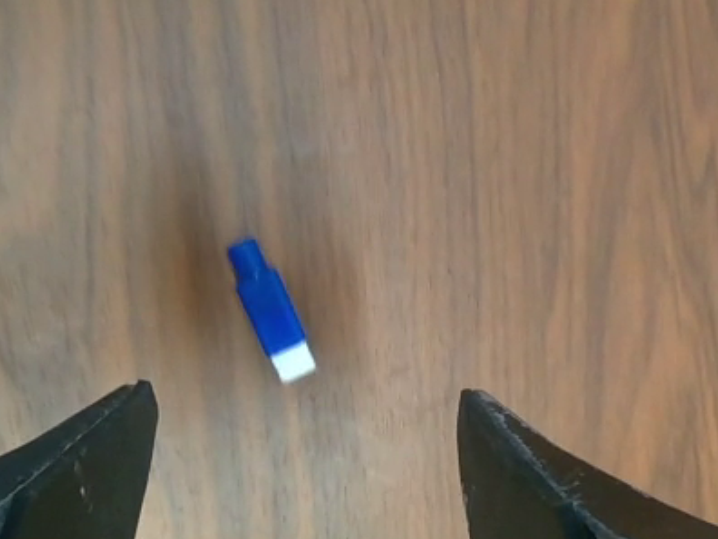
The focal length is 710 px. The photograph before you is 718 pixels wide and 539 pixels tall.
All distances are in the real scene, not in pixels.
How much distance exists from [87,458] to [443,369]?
138 mm

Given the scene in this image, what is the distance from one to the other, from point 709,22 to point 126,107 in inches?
7.33

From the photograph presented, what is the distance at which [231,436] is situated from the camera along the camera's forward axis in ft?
0.706

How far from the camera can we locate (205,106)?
20.3 centimetres

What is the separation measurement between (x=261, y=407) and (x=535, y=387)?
0.297ft

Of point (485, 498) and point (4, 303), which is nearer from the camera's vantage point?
point (485, 498)

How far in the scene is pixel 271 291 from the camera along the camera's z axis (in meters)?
0.205

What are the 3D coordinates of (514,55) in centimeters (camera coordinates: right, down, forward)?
(4.8, -6.6, 22.1)

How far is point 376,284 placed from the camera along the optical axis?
220 mm

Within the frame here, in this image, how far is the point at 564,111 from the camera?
226 millimetres

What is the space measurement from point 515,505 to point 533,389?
0.446 feet

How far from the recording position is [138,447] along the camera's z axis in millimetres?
136

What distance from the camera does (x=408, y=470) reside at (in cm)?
22.9

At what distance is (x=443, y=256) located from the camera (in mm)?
223

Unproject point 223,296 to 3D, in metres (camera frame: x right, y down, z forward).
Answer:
(-0.040, 0.008, 0.210)

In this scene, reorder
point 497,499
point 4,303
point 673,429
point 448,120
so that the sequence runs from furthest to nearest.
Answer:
point 673,429
point 448,120
point 4,303
point 497,499

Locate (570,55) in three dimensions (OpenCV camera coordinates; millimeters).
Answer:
(66, -67, 225)

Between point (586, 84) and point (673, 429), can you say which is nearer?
point (586, 84)

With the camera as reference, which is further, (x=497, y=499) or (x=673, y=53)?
(x=673, y=53)

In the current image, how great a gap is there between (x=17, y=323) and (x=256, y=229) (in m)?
0.074

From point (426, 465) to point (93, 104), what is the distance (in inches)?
5.91

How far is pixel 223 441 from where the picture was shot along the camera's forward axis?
215 mm

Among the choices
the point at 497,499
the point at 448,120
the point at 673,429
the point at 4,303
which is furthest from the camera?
the point at 673,429
